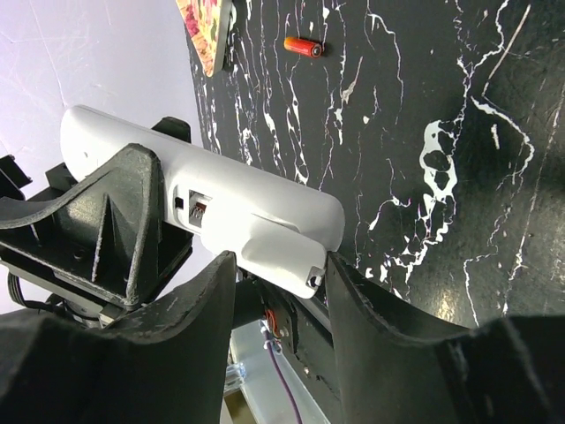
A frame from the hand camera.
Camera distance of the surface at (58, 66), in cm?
55.3 cm

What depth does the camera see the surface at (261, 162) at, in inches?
16.4 in

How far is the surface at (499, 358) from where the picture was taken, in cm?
3.6 cm

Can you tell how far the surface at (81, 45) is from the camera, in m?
0.553 m

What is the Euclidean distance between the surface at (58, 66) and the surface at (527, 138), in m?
0.656 m

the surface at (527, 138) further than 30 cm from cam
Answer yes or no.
no

